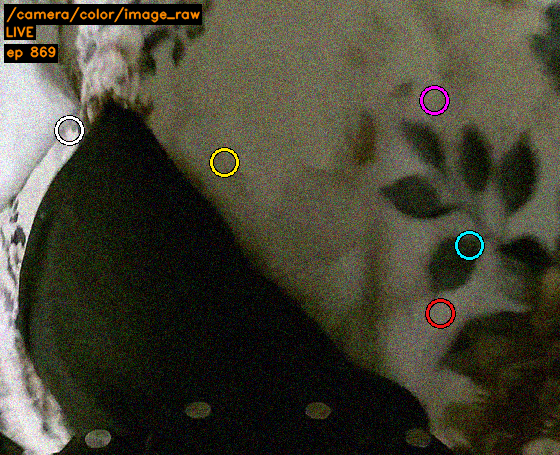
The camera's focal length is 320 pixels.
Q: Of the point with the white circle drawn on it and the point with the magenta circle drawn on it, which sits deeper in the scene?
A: point with the white circle drawn on it
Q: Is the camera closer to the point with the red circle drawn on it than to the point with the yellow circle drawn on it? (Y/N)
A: Y
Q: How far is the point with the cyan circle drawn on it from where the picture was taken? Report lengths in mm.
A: 134
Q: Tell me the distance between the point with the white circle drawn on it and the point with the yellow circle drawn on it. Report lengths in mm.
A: 198
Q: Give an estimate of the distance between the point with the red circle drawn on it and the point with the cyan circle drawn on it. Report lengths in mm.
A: 36
